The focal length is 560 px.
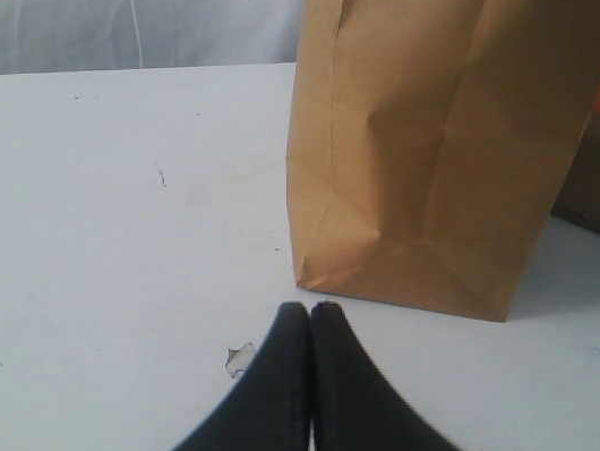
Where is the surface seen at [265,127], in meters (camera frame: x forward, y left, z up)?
(0.593, 0.037, 0.105)

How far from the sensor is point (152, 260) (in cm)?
40.0

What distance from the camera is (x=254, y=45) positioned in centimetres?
79.8

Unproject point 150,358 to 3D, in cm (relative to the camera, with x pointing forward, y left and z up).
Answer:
(32.9, 8.7, -7.7)

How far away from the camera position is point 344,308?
37.6cm

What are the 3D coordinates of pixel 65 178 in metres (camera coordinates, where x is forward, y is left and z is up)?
(0.479, 0.201, 0.041)

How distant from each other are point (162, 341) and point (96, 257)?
0.315ft

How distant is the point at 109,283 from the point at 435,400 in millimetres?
220

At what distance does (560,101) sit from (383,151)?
9.1 cm

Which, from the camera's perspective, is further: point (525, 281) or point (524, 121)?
point (525, 281)

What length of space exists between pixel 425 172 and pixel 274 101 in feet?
1.233

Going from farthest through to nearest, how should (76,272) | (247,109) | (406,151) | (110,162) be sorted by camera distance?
(247,109)
(110,162)
(76,272)
(406,151)

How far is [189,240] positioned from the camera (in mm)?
422

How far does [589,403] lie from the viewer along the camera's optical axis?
1.091 ft

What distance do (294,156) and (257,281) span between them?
0.298ft

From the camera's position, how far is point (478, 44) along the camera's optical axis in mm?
259

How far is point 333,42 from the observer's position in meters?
0.291

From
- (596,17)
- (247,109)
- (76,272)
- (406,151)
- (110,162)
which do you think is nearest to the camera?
(596,17)

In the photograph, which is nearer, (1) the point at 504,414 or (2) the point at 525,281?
(1) the point at 504,414

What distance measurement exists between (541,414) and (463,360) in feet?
0.164

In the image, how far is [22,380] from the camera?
12.24 inches

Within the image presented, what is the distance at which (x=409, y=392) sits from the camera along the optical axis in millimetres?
327
